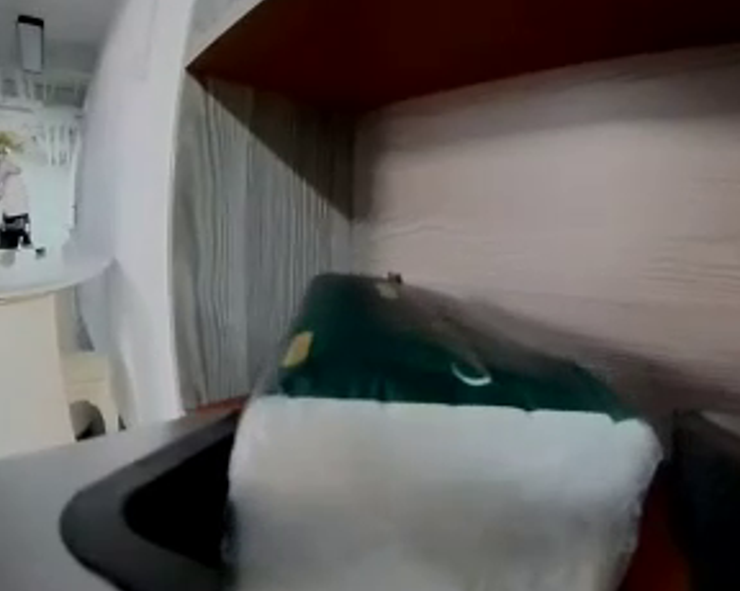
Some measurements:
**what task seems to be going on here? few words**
Placing or picking up a plastic-wrapped pack

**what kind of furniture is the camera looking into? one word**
Shelf

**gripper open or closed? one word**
Open

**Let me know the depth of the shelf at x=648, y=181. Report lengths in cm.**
Its depth is about 14.2 centimetres.

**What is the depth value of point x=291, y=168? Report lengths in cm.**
Point x=291, y=168 sits about 25.5 centimetres away.

